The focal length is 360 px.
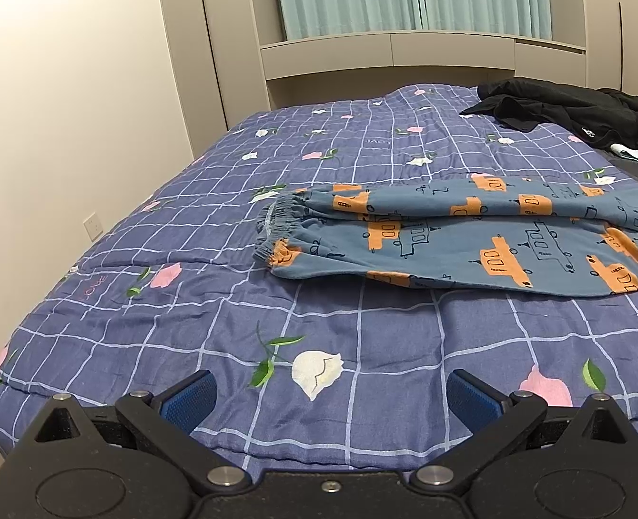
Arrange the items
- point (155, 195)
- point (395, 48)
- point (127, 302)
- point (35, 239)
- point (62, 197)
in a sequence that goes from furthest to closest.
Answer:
point (395, 48) → point (62, 197) → point (35, 239) → point (155, 195) → point (127, 302)

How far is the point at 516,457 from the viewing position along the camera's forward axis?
2.20 inches

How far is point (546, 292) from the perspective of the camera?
0.880 ft

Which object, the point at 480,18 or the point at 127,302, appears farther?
the point at 480,18

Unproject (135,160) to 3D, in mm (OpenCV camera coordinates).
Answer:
(-908, -500, 1557)

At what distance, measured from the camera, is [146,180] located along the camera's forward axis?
1645mm

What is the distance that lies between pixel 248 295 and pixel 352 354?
0.132m

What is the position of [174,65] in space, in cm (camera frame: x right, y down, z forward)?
(-85.5, -116.2, 176.7)

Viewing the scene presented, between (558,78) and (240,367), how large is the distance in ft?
7.041

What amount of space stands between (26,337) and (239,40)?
1857mm

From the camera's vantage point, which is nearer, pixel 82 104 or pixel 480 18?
pixel 82 104

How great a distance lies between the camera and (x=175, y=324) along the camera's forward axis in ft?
1.062

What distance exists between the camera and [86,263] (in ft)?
1.635

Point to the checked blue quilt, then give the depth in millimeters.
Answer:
(213, 225), 511 millimeters

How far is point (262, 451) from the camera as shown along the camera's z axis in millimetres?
203

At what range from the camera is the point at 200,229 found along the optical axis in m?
0.508

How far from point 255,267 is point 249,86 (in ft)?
5.732

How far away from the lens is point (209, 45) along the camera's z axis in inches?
66.70
